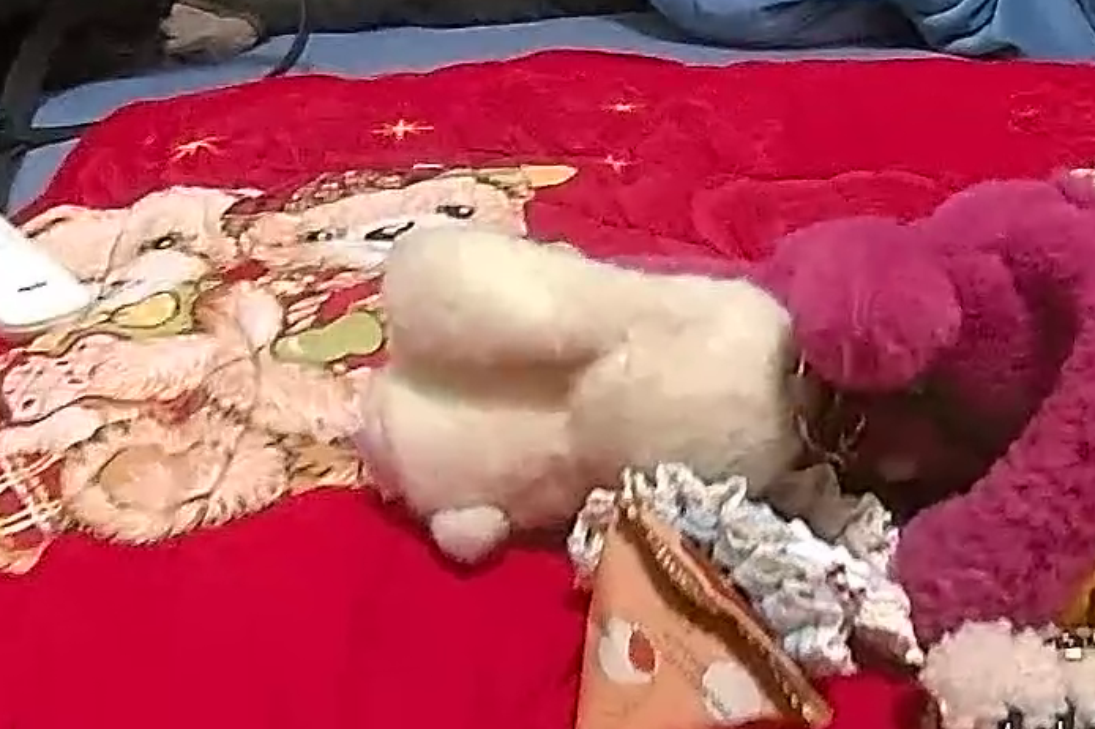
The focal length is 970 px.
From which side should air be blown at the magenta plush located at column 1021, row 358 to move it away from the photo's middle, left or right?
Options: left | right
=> left
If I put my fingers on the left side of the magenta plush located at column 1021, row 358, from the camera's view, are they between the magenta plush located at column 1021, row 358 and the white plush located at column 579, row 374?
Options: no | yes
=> yes
